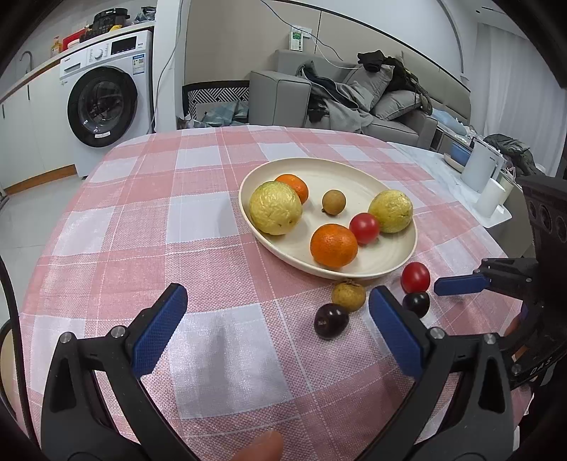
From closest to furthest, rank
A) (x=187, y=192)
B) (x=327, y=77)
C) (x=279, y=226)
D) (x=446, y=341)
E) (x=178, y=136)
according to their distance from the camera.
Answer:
(x=446, y=341)
(x=279, y=226)
(x=187, y=192)
(x=178, y=136)
(x=327, y=77)

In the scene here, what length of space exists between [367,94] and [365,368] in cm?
186.9

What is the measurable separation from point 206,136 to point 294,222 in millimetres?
363

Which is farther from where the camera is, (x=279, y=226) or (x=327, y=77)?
(x=327, y=77)

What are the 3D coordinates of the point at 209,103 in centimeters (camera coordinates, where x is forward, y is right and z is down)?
(168.8, -62.2, -107.9)

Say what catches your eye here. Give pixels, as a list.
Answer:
- washing machine [106,95]

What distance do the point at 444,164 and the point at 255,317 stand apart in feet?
4.537

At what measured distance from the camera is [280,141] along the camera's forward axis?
1.546 ft

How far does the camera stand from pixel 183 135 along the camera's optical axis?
461mm

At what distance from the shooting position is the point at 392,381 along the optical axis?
0.133 m

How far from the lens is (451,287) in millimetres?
180

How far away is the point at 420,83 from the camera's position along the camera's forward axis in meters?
1.945

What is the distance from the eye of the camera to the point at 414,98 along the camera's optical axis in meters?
1.391

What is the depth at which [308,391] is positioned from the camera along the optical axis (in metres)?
0.129

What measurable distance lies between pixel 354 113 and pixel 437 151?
745 mm

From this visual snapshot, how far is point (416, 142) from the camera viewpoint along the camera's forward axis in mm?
1555

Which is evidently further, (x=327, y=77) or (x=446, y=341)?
(x=327, y=77)

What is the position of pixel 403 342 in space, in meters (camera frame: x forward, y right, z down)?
(0.069, 0.052, 0.049)
